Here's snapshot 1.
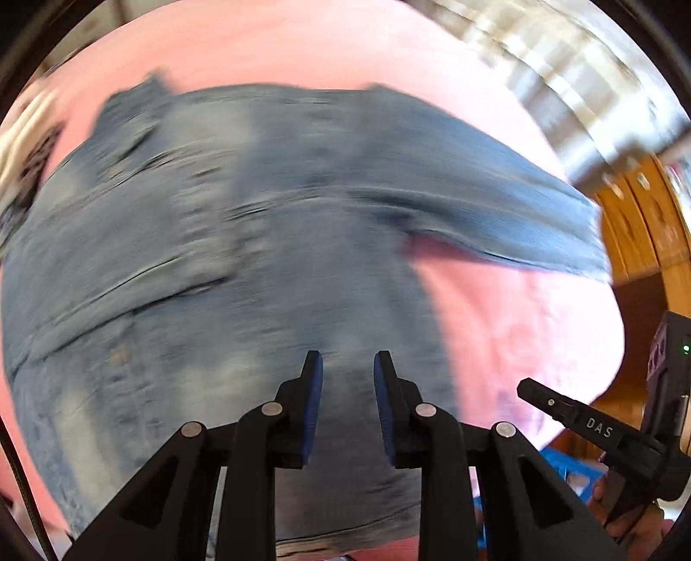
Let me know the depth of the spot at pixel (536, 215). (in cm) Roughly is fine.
29 cm
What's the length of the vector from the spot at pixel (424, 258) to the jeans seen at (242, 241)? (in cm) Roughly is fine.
17 cm
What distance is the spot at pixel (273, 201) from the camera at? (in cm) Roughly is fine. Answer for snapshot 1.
23 cm
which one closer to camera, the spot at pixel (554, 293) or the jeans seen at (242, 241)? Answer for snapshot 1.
the jeans seen at (242, 241)
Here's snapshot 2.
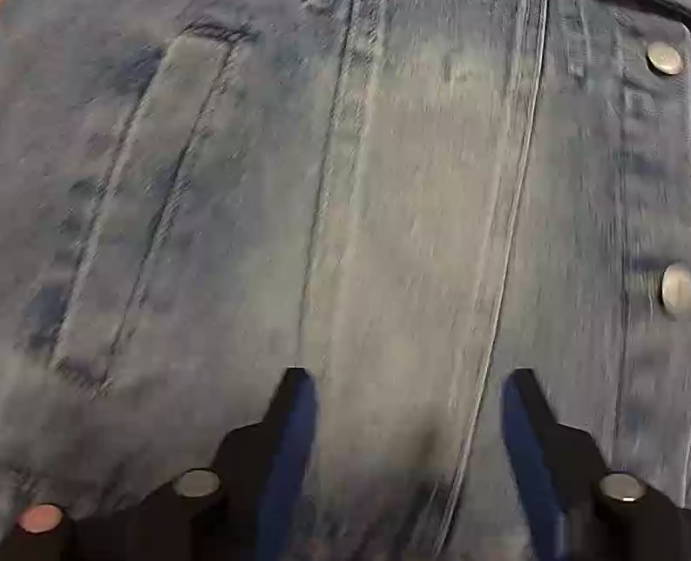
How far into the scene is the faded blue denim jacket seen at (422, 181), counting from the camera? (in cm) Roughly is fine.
18 cm
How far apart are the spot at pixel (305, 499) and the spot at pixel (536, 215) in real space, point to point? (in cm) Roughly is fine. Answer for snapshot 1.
43 cm
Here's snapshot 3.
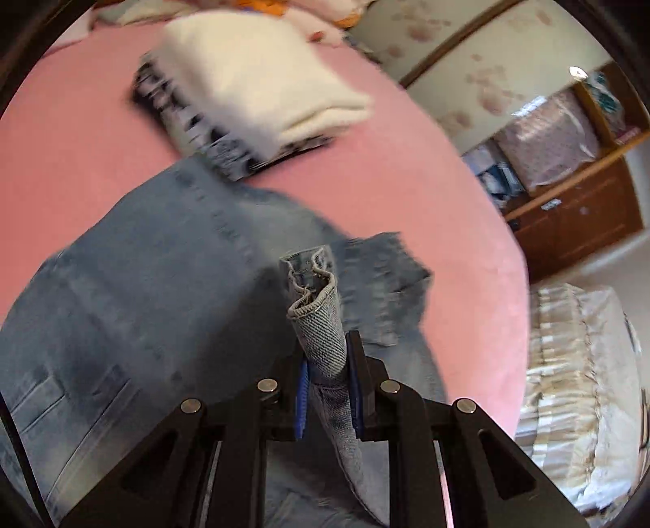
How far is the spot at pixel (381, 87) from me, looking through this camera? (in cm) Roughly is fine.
84 cm
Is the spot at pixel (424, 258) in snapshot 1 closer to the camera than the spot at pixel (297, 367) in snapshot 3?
no
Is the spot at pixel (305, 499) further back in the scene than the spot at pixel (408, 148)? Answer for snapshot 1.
no
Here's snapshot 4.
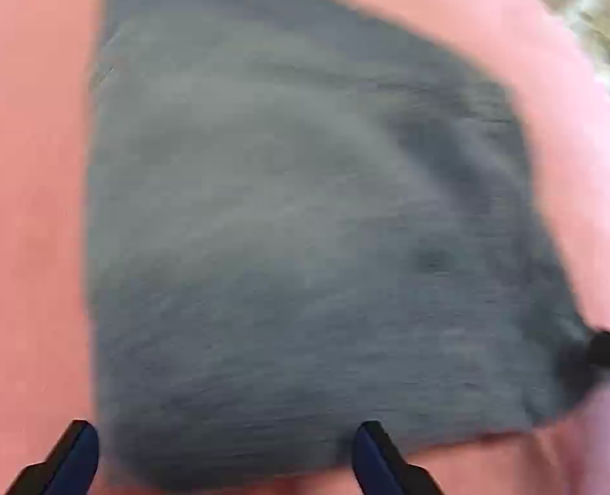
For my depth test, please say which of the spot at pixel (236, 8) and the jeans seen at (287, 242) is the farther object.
the spot at pixel (236, 8)
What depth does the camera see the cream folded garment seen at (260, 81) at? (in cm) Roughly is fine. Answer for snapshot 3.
21 cm
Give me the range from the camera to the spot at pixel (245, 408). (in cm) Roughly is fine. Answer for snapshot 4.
13 cm
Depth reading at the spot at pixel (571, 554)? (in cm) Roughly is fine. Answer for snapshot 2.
7 cm
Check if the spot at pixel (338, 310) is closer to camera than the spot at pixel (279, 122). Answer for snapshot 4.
yes
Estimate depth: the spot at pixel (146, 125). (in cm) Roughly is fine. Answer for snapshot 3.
24 cm
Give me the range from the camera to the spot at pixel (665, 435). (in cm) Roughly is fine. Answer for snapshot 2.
17 cm
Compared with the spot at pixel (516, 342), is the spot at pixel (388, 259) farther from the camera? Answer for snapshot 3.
no
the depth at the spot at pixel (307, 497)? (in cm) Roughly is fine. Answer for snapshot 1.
17 cm
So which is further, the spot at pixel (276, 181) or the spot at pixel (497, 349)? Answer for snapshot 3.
the spot at pixel (497, 349)
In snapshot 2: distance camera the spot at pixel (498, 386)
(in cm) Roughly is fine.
17 cm
